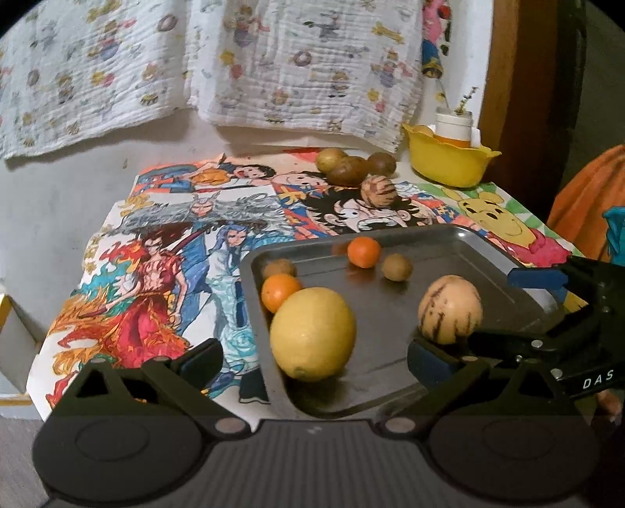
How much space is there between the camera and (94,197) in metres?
0.473

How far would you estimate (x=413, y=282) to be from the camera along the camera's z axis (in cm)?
28.1

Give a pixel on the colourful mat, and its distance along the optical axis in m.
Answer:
(164,250), 0.278 m

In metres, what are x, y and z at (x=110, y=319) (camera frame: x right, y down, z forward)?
(-0.182, 0.043, 0.207)

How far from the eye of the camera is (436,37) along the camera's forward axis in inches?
18.31

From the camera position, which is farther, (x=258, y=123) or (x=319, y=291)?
(x=258, y=123)

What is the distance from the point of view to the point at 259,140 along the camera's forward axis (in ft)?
1.702

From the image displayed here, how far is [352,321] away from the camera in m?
0.176

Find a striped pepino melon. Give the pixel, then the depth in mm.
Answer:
[449,309], 188 mm

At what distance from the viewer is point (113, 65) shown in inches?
12.92

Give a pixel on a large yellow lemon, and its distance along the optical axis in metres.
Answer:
(313,332), 0.158 metres

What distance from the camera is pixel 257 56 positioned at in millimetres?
401

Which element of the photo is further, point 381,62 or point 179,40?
point 381,62

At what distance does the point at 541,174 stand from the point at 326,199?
668 mm

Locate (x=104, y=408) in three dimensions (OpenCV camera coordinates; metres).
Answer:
(-0.054, 0.035, 0.053)

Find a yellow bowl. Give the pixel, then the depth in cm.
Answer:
(449, 162), 49.3 cm

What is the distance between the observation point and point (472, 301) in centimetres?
18.6

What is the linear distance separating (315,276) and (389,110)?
0.463m

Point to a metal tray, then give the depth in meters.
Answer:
[488, 250], 0.321 meters

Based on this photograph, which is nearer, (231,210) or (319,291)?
(319,291)

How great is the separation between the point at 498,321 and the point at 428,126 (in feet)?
1.743

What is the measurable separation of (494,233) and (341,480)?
46.0 cm
